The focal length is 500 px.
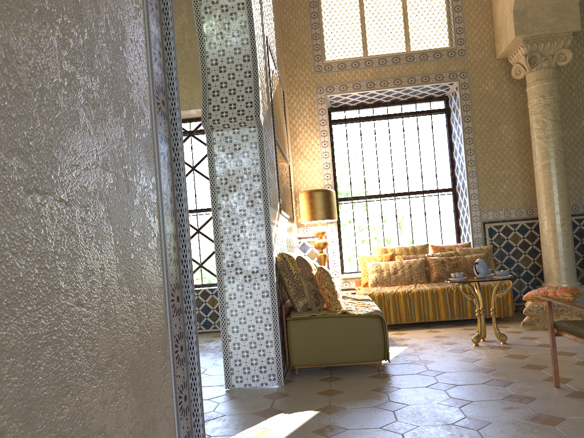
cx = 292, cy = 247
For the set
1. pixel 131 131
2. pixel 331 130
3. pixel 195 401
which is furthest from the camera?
pixel 331 130

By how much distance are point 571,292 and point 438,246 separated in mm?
2870

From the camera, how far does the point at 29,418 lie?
123 centimetres

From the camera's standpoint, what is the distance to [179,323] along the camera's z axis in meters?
2.41

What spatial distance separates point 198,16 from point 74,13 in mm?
4822

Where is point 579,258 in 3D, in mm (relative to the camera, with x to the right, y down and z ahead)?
(5969, 226, 10497)

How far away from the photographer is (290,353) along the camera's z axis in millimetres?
6352

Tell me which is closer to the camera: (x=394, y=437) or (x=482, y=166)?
(x=394, y=437)

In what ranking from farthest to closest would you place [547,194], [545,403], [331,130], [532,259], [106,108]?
1. [331,130]
2. [532,259]
3. [547,194]
4. [545,403]
5. [106,108]

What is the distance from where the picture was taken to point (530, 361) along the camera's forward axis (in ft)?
20.4

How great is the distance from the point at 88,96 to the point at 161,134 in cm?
70

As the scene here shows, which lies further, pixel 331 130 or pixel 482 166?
pixel 331 130

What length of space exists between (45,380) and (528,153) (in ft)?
36.4

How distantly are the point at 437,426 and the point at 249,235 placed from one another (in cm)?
299

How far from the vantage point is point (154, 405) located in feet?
6.67

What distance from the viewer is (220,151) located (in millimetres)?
6078

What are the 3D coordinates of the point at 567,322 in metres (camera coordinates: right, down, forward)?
(2.70, 0.74, 4.95)

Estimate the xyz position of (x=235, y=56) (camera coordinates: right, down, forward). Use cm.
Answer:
(-68, -229, 606)

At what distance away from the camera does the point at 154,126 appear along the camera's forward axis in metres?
2.28

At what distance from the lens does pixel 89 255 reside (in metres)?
1.60

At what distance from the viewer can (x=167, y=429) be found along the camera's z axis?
7.05ft

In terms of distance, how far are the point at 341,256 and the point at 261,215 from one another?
6.07 metres

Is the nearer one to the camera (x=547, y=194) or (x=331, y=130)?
(x=547, y=194)
